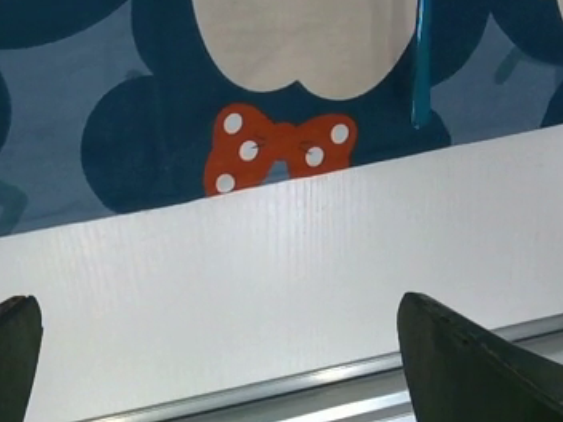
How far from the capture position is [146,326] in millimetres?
324

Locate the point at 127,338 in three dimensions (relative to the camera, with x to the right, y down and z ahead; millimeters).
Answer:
(-82, 67, 322)

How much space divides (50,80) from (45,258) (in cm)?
8.5

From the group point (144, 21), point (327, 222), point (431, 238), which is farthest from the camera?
point (431, 238)

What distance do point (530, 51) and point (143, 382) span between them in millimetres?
271

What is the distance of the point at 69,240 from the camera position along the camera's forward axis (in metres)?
0.294

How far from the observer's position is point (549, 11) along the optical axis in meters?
0.340

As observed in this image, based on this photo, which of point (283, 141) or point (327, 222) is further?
point (327, 222)

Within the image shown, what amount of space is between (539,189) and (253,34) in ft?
0.642

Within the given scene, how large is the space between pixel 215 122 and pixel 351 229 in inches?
3.87

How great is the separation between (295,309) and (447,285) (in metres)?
0.095

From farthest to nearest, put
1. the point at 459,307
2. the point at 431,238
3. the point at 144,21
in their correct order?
the point at 459,307 → the point at 431,238 → the point at 144,21

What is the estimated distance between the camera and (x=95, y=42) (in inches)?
10.60

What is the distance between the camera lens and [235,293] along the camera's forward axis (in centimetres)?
33.5

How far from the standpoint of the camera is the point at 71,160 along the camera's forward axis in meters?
0.282

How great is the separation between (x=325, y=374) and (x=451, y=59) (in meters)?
0.189

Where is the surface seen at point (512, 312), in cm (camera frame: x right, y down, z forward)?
(14.3, 6.4, 40.4)

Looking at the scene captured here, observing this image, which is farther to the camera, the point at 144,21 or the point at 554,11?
the point at 554,11

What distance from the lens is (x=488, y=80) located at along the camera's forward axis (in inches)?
13.42

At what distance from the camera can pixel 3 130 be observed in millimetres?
268

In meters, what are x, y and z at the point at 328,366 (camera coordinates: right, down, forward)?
(0.027, 0.092, 0.372)

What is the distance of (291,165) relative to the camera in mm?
318

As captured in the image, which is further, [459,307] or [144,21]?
[459,307]
